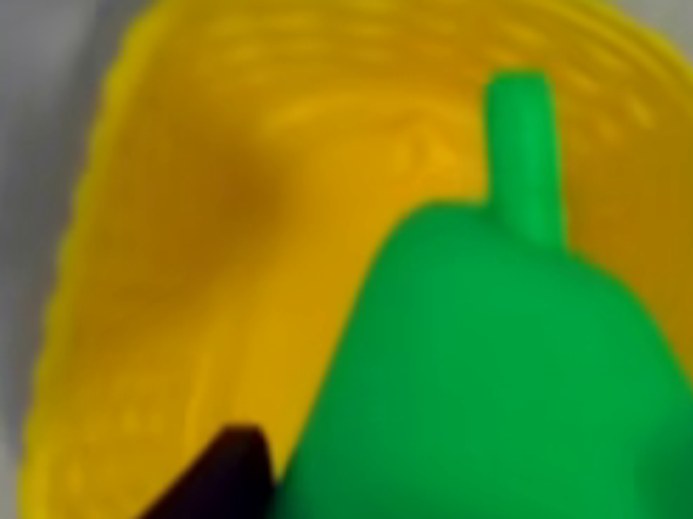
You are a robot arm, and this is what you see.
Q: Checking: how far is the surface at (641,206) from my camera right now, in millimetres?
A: approx. 356mm
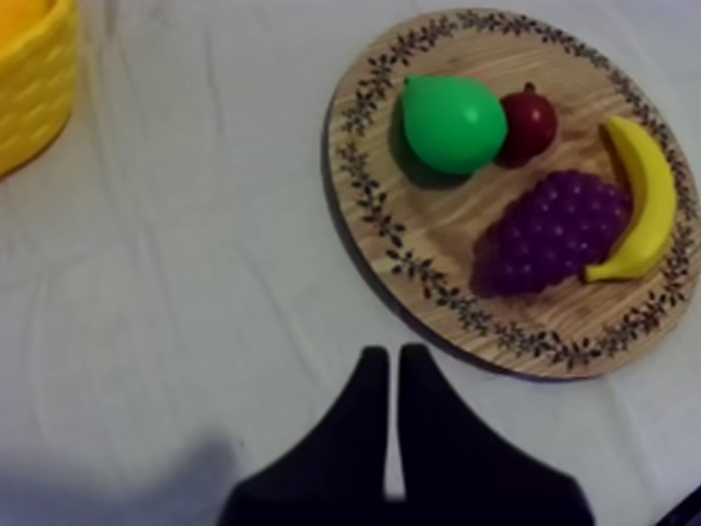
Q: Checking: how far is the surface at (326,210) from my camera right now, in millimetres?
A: approx. 370mm
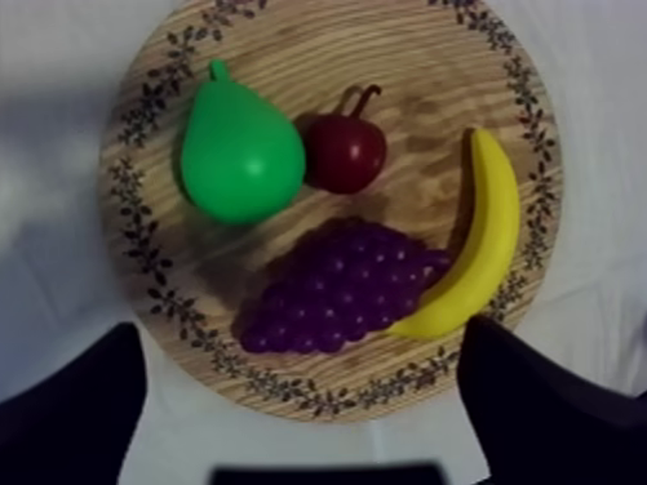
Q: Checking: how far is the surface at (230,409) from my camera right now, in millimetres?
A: approx. 337mm
